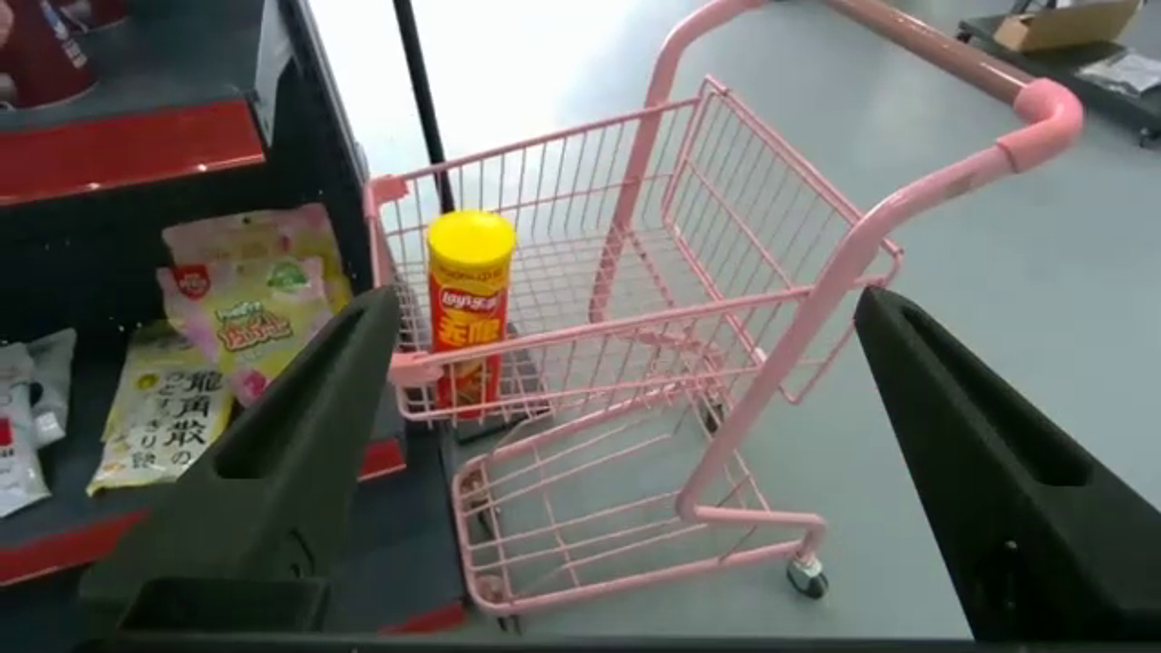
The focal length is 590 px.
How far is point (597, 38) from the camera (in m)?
2.730
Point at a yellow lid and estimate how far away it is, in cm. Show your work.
Pixel: (468, 234)
Edge pixels: (429, 239), (516, 239)
Span in pixels = 516 - 429 = 87 px
Actual span ≈ 6.9 cm
Distance from the camera = focal length × actual span / span in pixels = 590 × 6.9 / 87 = 46.8 cm
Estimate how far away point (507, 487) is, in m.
1.180
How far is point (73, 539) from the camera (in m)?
0.629
